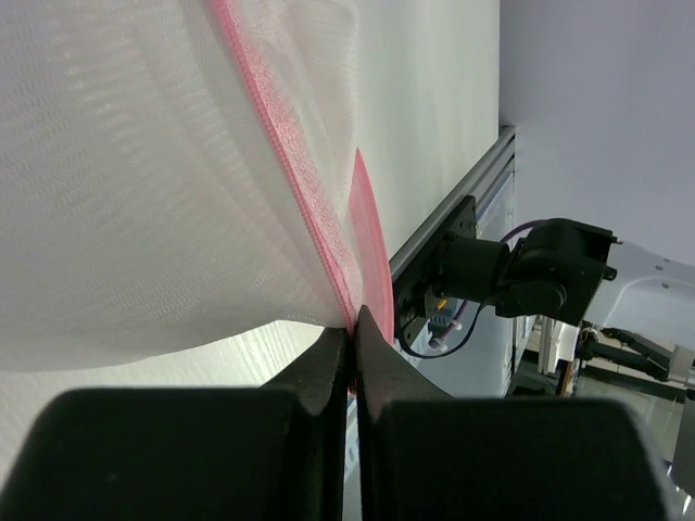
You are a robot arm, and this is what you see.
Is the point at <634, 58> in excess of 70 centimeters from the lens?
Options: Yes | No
No
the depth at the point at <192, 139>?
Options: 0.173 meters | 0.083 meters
0.173 meters
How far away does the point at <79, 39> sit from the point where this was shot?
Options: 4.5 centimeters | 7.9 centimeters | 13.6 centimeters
13.6 centimeters
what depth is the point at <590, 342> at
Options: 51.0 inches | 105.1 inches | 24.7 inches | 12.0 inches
51.0 inches
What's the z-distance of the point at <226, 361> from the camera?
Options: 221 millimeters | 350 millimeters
221 millimeters
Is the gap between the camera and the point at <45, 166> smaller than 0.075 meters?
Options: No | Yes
No
